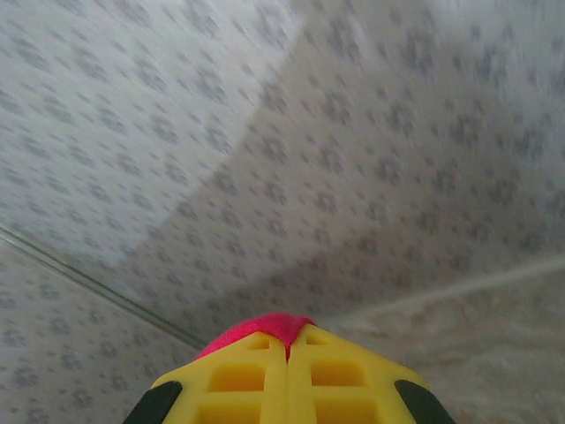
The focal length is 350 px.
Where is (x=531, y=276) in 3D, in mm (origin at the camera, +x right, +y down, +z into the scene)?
(413, 106, 569)

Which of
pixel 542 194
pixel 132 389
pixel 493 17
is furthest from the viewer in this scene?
pixel 132 389

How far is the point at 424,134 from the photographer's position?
1.521ft

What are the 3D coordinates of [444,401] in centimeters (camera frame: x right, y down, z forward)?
(25.4, 29.9, 54.0)

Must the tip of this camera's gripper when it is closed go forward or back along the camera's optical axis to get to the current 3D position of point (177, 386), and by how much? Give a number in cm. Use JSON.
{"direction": "back", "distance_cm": 3.1}

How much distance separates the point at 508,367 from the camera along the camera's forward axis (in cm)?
51.0

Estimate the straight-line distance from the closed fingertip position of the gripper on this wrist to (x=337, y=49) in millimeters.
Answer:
393

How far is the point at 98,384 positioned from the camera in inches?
32.20

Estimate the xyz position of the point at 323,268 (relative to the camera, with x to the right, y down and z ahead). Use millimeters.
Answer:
(81, 114, 707)

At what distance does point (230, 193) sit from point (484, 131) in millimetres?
394

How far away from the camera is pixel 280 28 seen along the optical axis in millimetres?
402

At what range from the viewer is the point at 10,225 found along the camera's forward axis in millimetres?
785

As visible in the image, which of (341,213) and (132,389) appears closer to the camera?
(341,213)

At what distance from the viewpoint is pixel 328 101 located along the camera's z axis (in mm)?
454

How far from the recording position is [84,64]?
47.6 cm

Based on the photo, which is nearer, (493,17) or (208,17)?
(493,17)

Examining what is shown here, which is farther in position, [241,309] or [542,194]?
[241,309]

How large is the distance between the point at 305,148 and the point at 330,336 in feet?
1.470

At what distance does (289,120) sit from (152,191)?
11.94 inches

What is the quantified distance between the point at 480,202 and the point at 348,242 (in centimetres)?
22.7

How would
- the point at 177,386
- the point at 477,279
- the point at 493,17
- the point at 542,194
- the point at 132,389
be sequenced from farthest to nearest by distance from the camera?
the point at 132,389, the point at 477,279, the point at 542,194, the point at 493,17, the point at 177,386

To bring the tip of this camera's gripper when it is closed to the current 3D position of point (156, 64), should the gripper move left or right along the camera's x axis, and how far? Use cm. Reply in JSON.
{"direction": "left", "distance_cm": 17.1}

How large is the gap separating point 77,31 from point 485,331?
0.750 metres

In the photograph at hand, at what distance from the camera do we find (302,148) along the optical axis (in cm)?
51.2

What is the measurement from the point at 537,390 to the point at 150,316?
0.881 metres

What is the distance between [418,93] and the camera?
1.398 feet

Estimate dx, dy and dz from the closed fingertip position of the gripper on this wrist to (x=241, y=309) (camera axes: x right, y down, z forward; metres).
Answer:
(-0.110, 0.214, 0.793)
